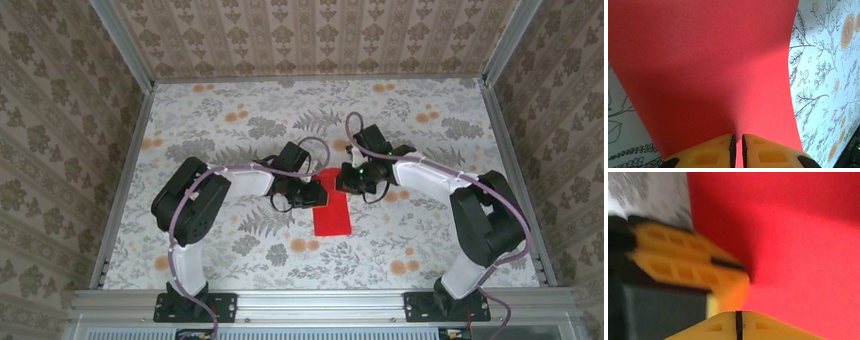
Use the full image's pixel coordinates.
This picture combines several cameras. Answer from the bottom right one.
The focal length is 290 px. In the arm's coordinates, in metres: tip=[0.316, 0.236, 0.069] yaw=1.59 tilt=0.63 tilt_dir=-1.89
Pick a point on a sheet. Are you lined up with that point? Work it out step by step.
Sheet: pixel (791, 188)
Spot straight below the gripper: (803, 265)
Error right in the image ≈ -0.006 m
Error up in the image ≈ 0.038 m
Image right, in the arm's axes = (cos(yaw), sin(yaw)) = (cos(1.59), sin(1.59)) = (-0.019, 1.000)
Image up, in the arm's axes = (-sin(yaw), cos(yaw)) = (-1.000, -0.019)
Move = error right × image right + error up × image up = -0.006 × (-0.019, 1.000) + 0.038 × (-1.000, -0.019) = (-0.038, -0.007) m
New position = tip + move = (0.316, 0.236) + (-0.038, -0.007) = (0.278, 0.229) m
Distance to move = √((-0.038)² + (-0.007)²) = 0.039 m
Lined up (within 0.02 m)? 0.039 ≥ 0.02, so no
